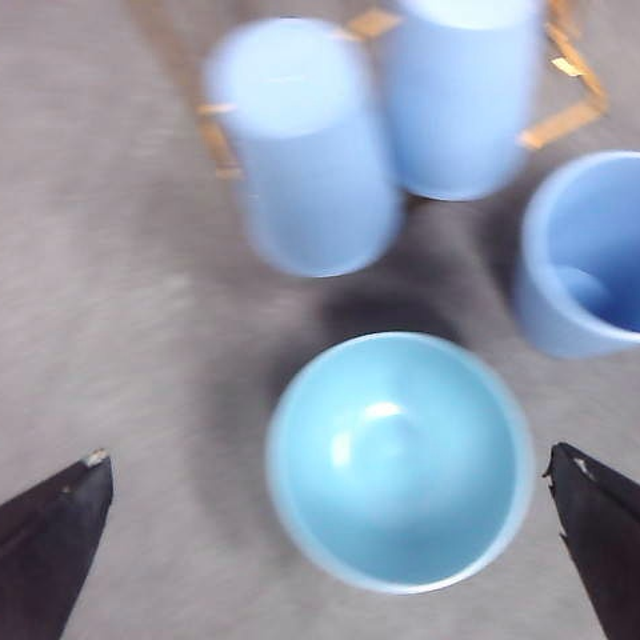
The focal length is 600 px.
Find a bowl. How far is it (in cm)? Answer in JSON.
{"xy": [399, 460], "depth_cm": 30.8}
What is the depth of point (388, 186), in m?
0.28
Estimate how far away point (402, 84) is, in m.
0.26
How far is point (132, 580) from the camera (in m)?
0.30
